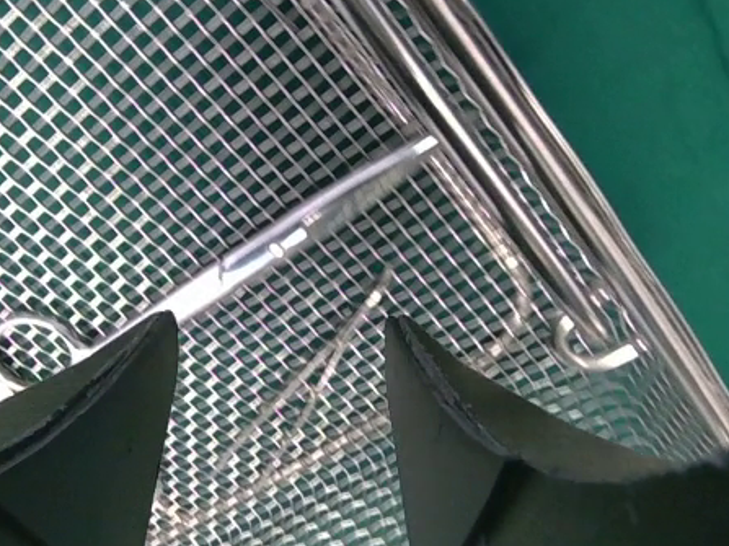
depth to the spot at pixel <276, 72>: 6 in
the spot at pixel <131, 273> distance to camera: 7 in
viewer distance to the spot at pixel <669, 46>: 6 in
